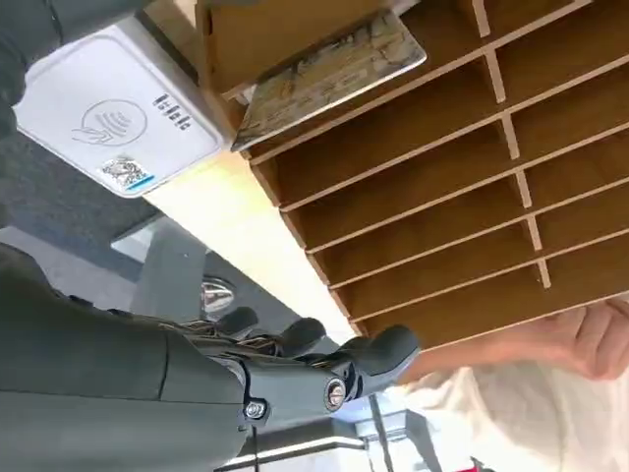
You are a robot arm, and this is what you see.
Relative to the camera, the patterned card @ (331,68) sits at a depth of 12.9 centimeters.
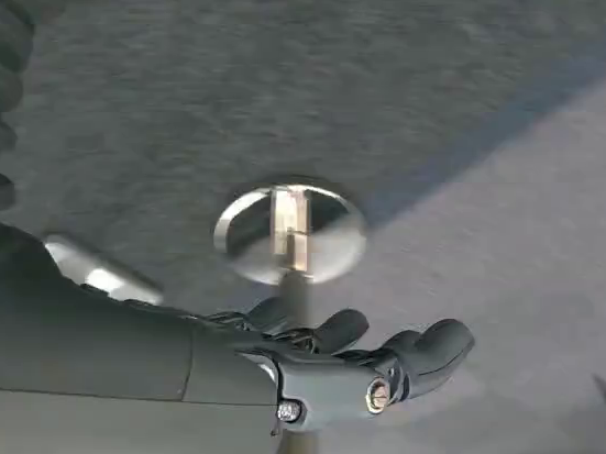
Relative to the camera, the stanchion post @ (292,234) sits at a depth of 106.9 centimeters.
